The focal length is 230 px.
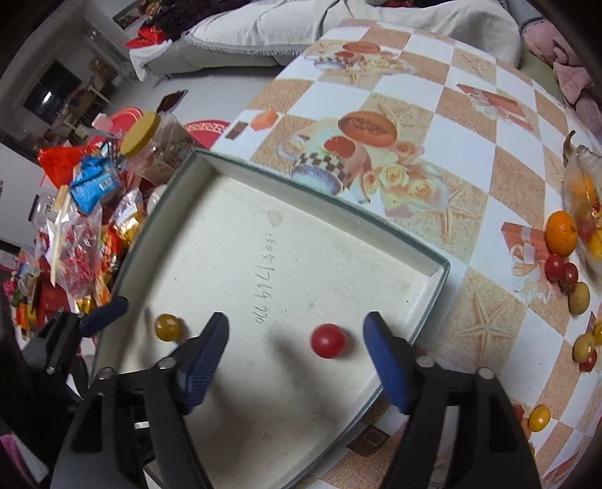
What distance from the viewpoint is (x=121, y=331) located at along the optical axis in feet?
0.593

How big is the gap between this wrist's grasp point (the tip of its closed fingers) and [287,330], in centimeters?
2.2

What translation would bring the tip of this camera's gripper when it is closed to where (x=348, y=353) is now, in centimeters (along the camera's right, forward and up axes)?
(3.2, 0.4, -2.4)

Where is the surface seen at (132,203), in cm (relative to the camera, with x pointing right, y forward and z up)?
(-37.1, 42.3, 12.1)

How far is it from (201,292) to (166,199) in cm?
8.5

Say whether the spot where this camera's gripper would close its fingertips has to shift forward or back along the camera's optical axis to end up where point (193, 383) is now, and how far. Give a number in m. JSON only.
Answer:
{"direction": "back", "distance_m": 0.062}

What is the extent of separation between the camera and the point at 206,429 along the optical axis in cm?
14.2

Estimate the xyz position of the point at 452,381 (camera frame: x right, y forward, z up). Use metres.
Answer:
(0.059, 0.063, -0.047)

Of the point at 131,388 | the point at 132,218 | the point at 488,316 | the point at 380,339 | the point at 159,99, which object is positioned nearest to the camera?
the point at 131,388

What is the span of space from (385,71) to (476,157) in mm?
144

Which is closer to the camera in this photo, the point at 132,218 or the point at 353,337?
the point at 353,337

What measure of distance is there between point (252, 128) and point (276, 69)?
1.320 meters

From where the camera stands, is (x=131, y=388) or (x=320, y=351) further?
(x=320, y=351)

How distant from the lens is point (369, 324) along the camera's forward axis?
106 millimetres

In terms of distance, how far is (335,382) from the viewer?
0.130m

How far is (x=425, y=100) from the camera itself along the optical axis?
16.2 centimetres

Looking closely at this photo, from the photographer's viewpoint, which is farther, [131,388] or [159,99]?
[159,99]

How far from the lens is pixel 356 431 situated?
12.0cm

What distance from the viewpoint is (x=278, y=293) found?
154mm

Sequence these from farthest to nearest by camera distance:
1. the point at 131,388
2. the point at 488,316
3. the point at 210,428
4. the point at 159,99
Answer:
1. the point at 159,99
2. the point at 210,428
3. the point at 488,316
4. the point at 131,388

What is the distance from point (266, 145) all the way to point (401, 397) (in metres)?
0.212

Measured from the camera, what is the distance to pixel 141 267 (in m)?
0.178

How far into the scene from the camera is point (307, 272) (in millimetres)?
153

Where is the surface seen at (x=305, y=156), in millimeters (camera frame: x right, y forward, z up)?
(9, 180, 84)

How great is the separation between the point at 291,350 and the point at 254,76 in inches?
61.09

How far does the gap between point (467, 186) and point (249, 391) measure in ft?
0.731

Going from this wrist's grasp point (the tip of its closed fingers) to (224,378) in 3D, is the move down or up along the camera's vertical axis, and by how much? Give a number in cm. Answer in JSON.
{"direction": "down", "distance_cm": 5.4}
